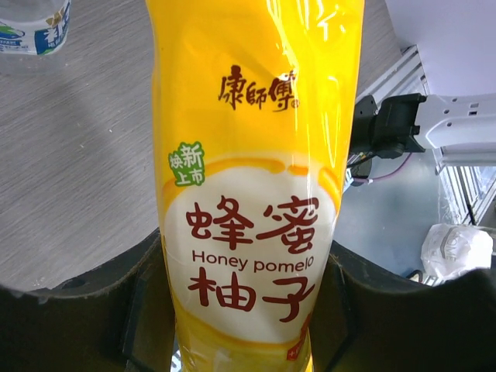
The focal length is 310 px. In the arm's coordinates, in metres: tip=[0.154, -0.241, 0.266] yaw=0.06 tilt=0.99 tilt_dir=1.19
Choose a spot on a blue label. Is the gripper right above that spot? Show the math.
Blue label: at (49, 39)
Where the gripper would land: (128, 199)
Offset right in the picture ≈ -0.078 m
Offset up in the picture ≈ 0.125 m
Picture right, in the arm's axes = (cos(yaw), sin(yaw)) = (cos(0.06), sin(0.06)) = (0.998, 0.060)
Picture up, in the arm's axes = (-sin(yaw), cos(yaw)) = (-0.060, 0.998)
Move = offset right × picture right + offset up × picture up = -0.078 × (0.998, 0.060) + 0.125 × (-0.060, 0.998) = (-0.085, 0.120) m
Target = tip + move = (0.154, -0.241) + (-0.085, 0.120) = (0.069, -0.121) m
Distance to move = √((-0.085)² + 0.120²) = 0.147 m
Lined up (within 0.02 m)? 0.147 ≥ 0.02, so no
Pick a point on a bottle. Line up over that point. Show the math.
Bottle: at (33, 25)
Where the gripper would land: (128, 199)
Offset right in the picture ≈ -0.086 m
Offset up in the picture ≈ 0.119 m
Picture right, in the arm's axes = (cos(yaw), sin(yaw)) = (cos(0.06), sin(0.06)) = (0.998, 0.060)
Picture up, in the arm's axes = (-sin(yaw), cos(yaw)) = (-0.060, 0.998)
Move = offset right × picture right + offset up × picture up = -0.086 × (0.998, 0.060) + 0.119 × (-0.060, 0.998) = (-0.093, 0.114) m
Target = tip + move = (0.154, -0.241) + (-0.093, 0.114) = (0.061, -0.127) m
Distance to move = √((-0.093)² + 0.114²) = 0.147 m
Lined up already (within 0.02 m)? 0.147 ≥ 0.02, so no
